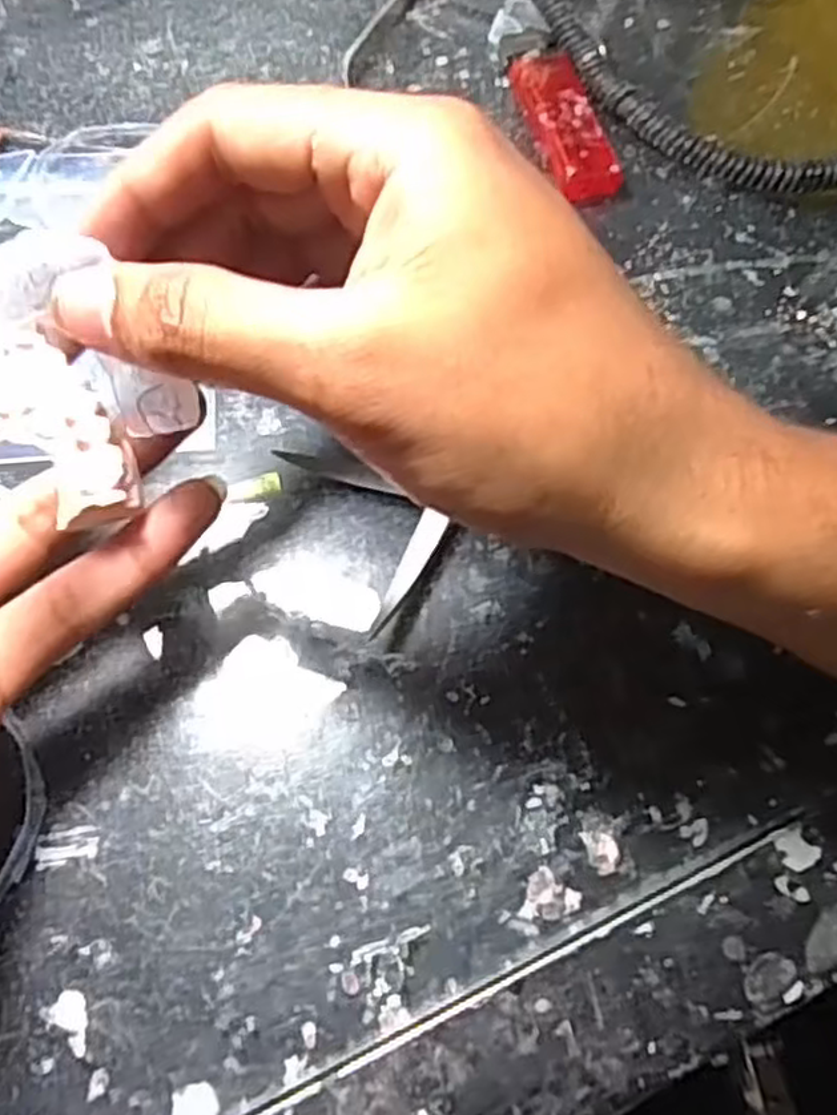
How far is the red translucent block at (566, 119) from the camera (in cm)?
33.1
